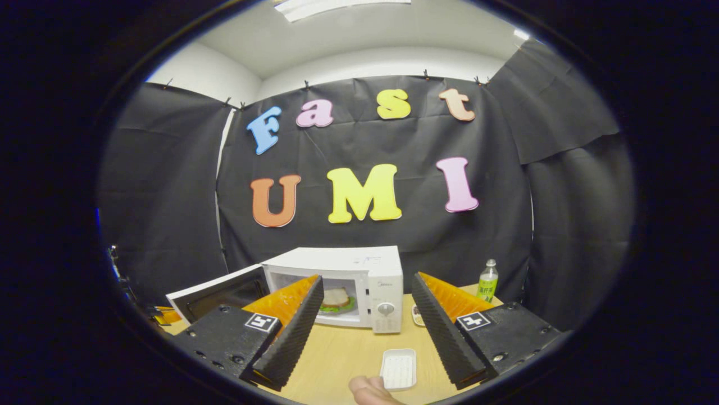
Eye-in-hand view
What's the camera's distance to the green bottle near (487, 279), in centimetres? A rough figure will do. approximately 40 centimetres
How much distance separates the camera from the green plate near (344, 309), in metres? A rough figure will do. approximately 0.49 metres
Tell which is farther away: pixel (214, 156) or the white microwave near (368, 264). pixel (214, 156)
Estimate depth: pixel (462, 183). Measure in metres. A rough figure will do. approximately 0.75 metres
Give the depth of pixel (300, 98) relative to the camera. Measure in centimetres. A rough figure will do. approximately 92 centimetres
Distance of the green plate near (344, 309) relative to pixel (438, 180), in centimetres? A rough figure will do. approximately 73 centimetres
